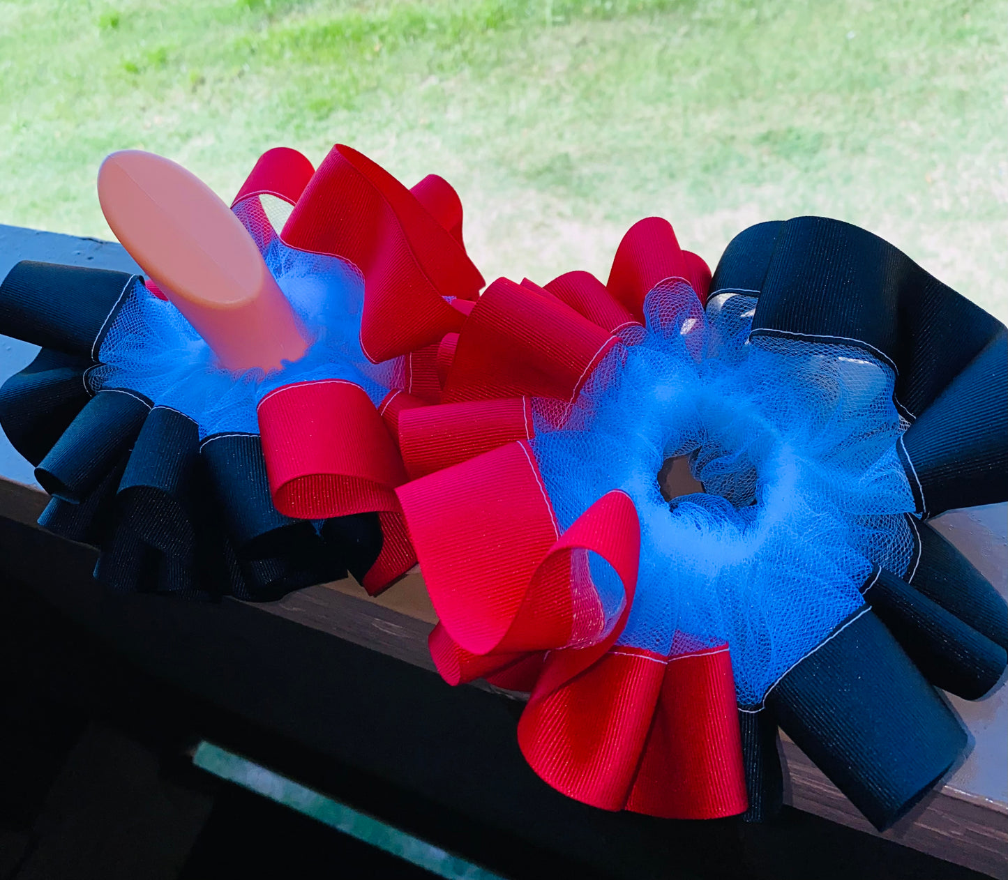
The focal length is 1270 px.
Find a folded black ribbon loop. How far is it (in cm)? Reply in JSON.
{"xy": [868, 719], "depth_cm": 31.3}
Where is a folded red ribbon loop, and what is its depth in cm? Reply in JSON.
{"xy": [387, 249], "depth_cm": 36.5}
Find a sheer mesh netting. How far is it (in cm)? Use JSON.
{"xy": [751, 474], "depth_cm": 35.8}
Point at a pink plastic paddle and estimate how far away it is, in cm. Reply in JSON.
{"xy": [199, 259], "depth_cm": 34.9}
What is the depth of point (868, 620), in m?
0.323
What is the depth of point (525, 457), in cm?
32.7
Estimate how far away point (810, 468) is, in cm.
34.0
